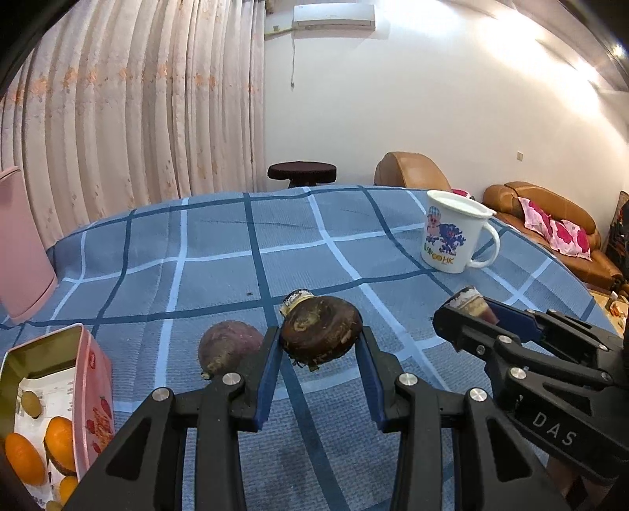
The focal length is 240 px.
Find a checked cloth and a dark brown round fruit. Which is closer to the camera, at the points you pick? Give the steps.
Checked cloth: pixel (220, 252), depth: about 31.0 cm
Dark brown round fruit: pixel (320, 334), depth: about 10.3 cm
Compare the depths: 10.3 < 31.0
Answer: dark brown round fruit
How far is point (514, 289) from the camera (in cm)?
25.5
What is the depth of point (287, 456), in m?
0.116
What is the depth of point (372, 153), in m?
2.199
